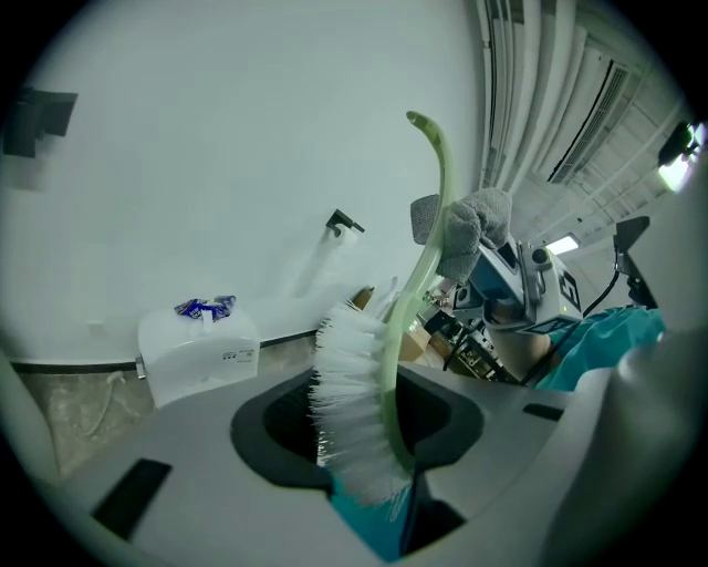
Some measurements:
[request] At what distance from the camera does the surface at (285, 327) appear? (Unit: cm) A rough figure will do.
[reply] ~120 cm
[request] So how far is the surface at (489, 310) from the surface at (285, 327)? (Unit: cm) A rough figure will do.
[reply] ~127 cm
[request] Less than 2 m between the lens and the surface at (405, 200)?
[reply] yes
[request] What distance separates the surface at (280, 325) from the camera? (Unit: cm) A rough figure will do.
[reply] ~113 cm
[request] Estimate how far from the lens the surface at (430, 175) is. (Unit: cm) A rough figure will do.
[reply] ~105 cm
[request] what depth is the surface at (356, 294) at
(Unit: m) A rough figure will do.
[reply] ~1.65 m
